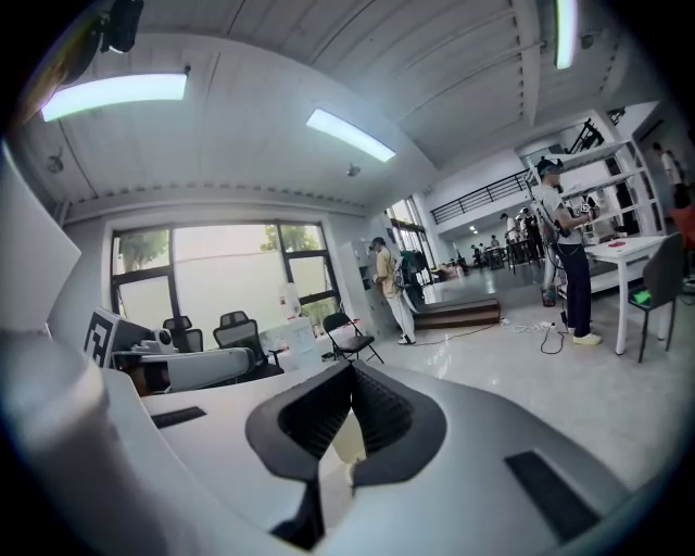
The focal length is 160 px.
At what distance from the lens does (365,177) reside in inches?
98.66

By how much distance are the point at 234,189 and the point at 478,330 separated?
382.5 cm

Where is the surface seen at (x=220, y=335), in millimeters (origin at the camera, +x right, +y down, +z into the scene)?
(-1413, 602, 1434)

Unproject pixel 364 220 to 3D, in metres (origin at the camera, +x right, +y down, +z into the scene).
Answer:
(0.270, -1.345, 3.675)

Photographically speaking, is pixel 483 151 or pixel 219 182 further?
pixel 483 151

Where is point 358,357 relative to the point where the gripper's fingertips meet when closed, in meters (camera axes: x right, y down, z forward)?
(0.095, 1.077, 2.107)

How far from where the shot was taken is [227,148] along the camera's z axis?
3.976 ft

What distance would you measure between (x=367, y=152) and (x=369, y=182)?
1123mm

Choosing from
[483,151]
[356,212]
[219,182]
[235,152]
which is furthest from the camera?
[356,212]

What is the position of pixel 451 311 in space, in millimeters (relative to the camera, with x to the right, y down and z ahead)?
(1632, 534, 2461)

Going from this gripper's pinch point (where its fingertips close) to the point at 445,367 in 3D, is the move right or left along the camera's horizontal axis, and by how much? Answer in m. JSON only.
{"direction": "right", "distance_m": 0.921}

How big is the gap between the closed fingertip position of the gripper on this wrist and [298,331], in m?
1.93

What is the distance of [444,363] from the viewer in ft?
4.78

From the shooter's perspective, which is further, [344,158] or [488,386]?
[344,158]

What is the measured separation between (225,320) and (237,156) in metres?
1.85

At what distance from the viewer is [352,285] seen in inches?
110.22

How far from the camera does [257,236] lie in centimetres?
235.9

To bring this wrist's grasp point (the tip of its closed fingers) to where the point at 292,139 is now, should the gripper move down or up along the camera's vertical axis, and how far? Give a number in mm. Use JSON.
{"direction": "up", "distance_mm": 1604}

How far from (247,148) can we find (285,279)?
74.27 inches

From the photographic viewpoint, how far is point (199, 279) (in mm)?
1721

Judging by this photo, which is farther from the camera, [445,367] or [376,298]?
[376,298]

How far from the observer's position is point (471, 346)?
1.53 m

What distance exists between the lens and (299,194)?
8.243 feet

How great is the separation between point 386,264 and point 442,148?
2174 mm

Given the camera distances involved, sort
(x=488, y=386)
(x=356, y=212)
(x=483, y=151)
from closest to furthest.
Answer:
(x=488, y=386), (x=483, y=151), (x=356, y=212)

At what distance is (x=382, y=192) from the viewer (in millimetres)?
3119

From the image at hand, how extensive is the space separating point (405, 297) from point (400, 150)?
6.846ft
